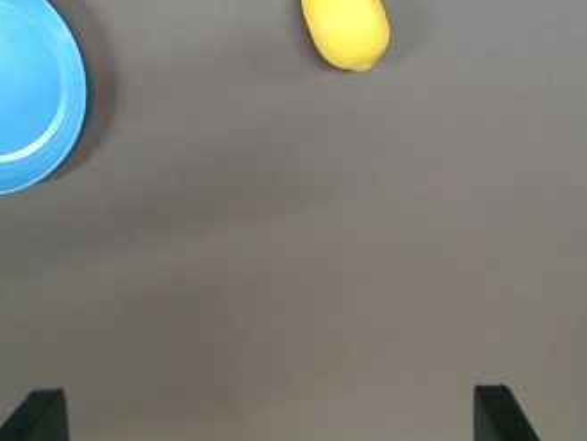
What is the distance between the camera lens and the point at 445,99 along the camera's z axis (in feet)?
1.886

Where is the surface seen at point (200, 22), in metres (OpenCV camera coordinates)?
(-0.077, -0.164, 0.561)

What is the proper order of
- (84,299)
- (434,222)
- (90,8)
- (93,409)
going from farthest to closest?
(93,409) > (84,299) > (434,222) > (90,8)

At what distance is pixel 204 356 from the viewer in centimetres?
67.8

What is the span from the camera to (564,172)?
593 mm

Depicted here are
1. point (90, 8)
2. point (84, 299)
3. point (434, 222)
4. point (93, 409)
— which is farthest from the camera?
point (93, 409)

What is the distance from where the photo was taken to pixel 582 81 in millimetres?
563

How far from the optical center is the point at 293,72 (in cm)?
57.3

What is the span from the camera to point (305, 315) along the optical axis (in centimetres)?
65.7

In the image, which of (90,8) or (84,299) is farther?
(84,299)

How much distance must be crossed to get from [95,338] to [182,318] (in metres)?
0.088

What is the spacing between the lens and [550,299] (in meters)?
0.640

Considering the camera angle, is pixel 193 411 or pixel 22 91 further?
pixel 193 411

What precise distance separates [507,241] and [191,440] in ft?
1.201

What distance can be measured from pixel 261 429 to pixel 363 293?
0.585 feet

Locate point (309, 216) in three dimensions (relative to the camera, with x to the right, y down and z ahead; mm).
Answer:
(15, -4, 621)

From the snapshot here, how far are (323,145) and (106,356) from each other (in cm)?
29.6

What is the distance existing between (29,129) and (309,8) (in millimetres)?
262

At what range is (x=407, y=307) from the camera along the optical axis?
65.0 cm

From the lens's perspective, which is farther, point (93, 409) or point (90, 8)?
point (93, 409)

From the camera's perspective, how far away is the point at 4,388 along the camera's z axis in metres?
0.703

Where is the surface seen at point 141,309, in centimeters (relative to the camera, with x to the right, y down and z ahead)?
(-14.1, 8.2, 66.3)

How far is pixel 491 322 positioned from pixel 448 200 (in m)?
0.129
